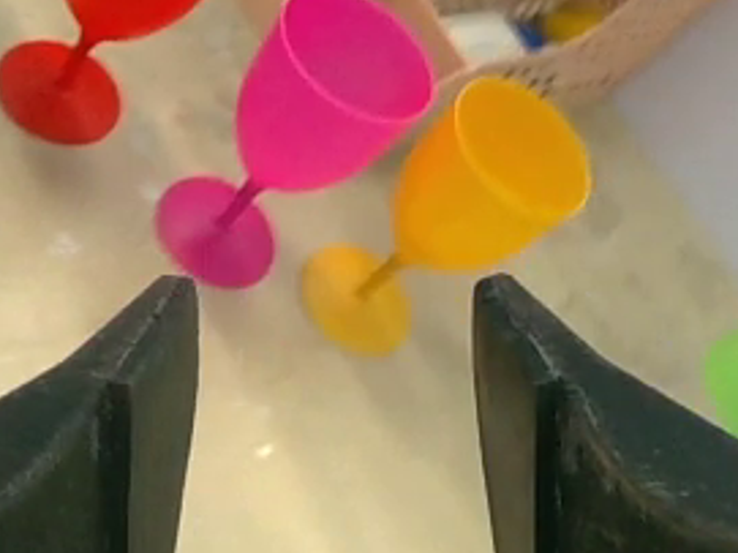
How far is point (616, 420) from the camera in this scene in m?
0.094

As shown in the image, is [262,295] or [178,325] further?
[262,295]

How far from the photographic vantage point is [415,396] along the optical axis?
2.090 ft

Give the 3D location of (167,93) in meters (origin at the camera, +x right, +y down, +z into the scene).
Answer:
(-0.125, -0.113, 0.650)

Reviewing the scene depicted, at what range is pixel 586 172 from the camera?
1.801ft

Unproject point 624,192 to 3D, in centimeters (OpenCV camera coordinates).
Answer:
(20.3, -6.8, 85.4)

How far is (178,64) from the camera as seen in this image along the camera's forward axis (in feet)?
2.197

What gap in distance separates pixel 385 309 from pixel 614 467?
1.871 ft

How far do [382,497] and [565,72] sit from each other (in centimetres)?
36.4

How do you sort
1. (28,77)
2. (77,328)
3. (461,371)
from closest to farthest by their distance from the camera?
(77,328), (28,77), (461,371)

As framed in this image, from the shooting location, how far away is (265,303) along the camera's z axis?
61.2 cm

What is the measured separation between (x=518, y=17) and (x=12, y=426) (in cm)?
81.6

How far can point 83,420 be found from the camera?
93 millimetres

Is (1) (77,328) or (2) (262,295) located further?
(2) (262,295)

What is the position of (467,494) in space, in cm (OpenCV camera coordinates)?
(5.4, 12.0, 61.0)

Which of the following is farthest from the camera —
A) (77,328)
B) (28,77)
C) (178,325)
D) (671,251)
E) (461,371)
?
(671,251)

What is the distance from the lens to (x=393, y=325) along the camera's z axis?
650 millimetres

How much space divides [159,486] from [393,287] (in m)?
0.550

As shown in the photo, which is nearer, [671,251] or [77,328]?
[77,328]

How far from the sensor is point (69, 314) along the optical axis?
544mm

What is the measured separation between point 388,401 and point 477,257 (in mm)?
121

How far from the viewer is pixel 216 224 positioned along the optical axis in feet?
1.985

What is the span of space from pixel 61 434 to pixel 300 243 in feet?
1.839
